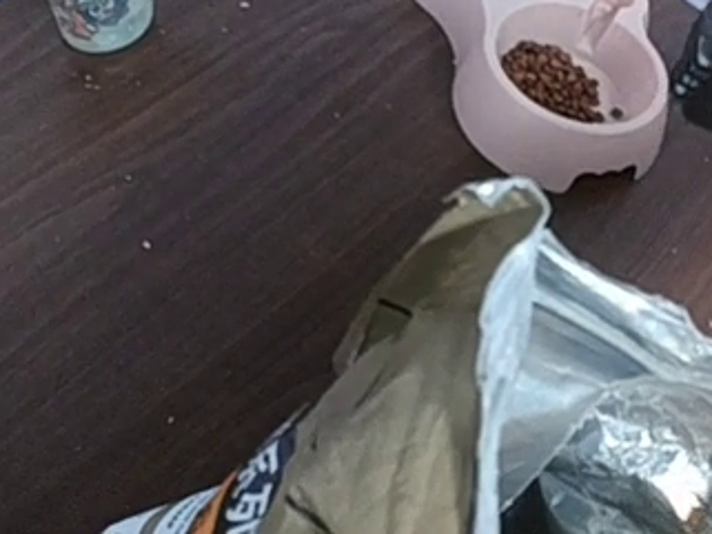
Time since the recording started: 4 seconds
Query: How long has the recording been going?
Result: It has been going for 4 seconds.
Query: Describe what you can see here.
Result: A pink bowl with some brown kibble sits at the top right of a dark surface. An open bag with a shiny silver lining takes up much of the lower right, and part of a decorated cup or glass shows at the top left. A few small crumbs are scattered around.
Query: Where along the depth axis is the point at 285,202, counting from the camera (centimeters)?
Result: Approx. 47.2 centimetres.
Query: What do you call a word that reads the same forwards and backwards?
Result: A palindrome
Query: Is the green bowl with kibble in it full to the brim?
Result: The bowl is pink, and it isn't full.
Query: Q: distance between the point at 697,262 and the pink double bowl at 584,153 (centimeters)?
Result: Approx. 11.1 centimetres.
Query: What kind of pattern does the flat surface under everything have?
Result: Wood grain
